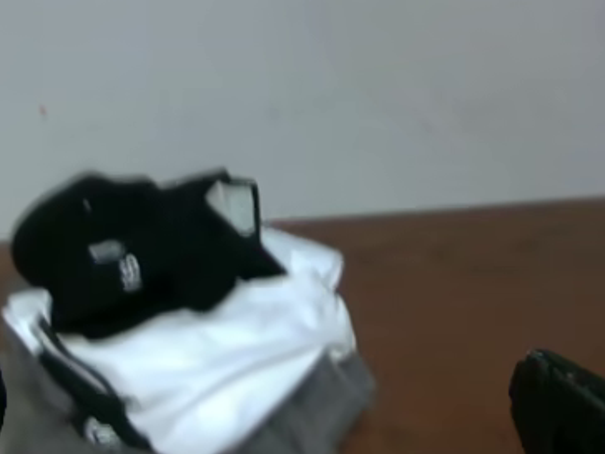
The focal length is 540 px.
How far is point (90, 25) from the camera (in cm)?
60.2
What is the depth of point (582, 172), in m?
0.737
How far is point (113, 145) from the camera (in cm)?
66.2
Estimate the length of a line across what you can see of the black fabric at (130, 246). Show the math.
Actual size ~ 16.0 cm
Edge pixels: (23, 275), (226, 221)
Size in the image = sqrt((226 - 23)**2 + (275 - 221)**2) = 210 px
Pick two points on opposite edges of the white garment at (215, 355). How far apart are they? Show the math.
Actual size ~ 16.9 cm
Edge pixels: (128, 402), (335, 293)
Size in the image = sqrt((335 - 128)**2 + (402 - 293)**2) = 234 px
